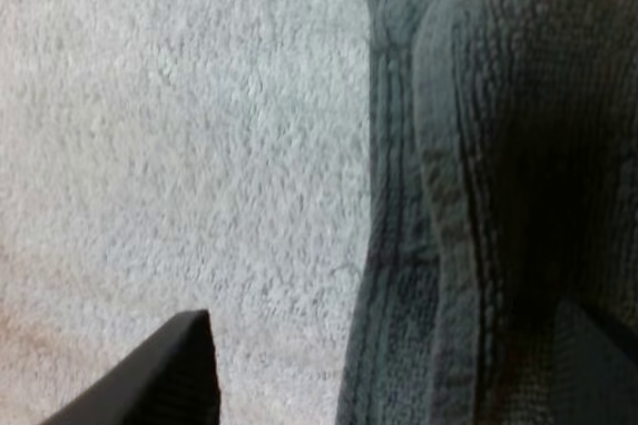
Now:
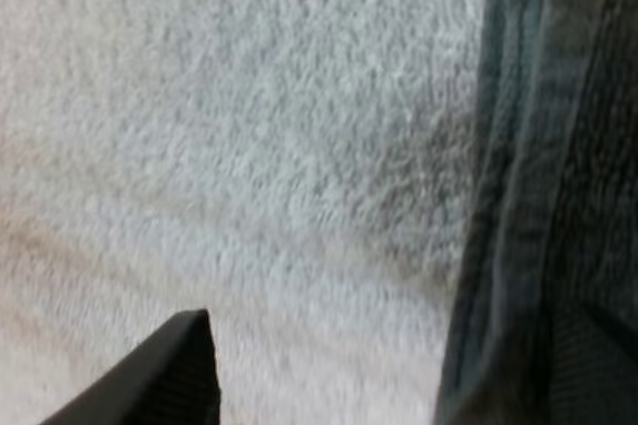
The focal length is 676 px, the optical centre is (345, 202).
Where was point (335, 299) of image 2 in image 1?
[285, 381]
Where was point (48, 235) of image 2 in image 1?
[52, 336]
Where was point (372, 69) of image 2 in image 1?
[300, 194]
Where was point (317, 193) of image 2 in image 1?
[264, 293]
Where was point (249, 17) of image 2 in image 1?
[208, 155]
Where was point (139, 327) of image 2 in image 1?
hidden
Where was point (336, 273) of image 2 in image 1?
[284, 358]
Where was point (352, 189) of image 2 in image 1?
[290, 289]
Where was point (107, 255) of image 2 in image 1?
[101, 351]
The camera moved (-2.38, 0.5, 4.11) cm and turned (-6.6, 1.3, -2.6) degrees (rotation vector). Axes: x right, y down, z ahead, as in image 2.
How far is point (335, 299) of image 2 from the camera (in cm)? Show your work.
Same point in image 1: (285, 381)
Lens distortion: small
Corrected for the turn = (285, 381) rotated by (6.6, -1.3, 2.6) degrees = (265, 297)
Disparity in x = 265 - 335 = -70 px
Pixels from centre = 265 - 345 = -80 px
Depth = (focal length * move right - pixels from centre * move ahead) / disparity = (676 * (-2.38) - (-80) * 4.11) / (-70) = (-1608.88 - (-328.8)) / (-70) = -1280.08 / (-70) = 18.3 cm
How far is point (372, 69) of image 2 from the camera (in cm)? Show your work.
Same point in image 1: (300, 194)
Lens distortion: small
Corrected for the turn = (300, 194) rotated by (6.6, -1.3, 2.6) degrees = (286, 113)
Disparity in x = 286 - 372 = -86 px
Pixels from centre = 286 - 345 = -59 px
Depth = (focal length * move right - pixels from centre * move ahead) / disparity = (676 * (-2.38) - (-59) * 4.11) / (-86) = (-1608.88 - (-242.49)) / (-86) = -1366.39 / (-86) = 15.9 cm
